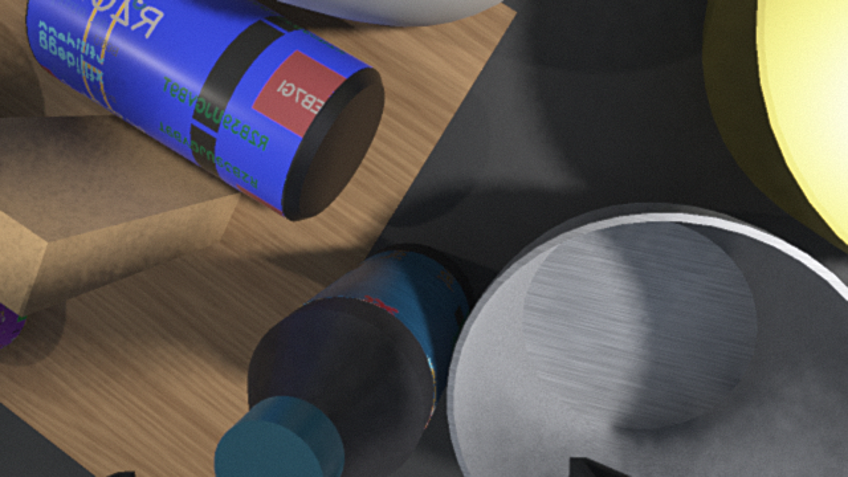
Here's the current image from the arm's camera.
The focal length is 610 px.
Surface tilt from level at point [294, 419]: 90 deg
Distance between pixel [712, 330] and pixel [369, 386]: 14.8 centimeters
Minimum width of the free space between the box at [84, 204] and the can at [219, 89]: 1.5 centimeters
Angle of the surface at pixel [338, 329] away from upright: 31 deg
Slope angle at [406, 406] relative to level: 58 deg
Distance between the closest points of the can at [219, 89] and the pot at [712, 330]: 7.2 centimeters
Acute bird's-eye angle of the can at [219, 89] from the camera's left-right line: 28 deg
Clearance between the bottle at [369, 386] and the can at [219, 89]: 2.6 centimeters
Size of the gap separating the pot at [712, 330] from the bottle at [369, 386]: 0.5 centimeters
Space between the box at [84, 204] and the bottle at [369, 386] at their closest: 6.6 centimeters
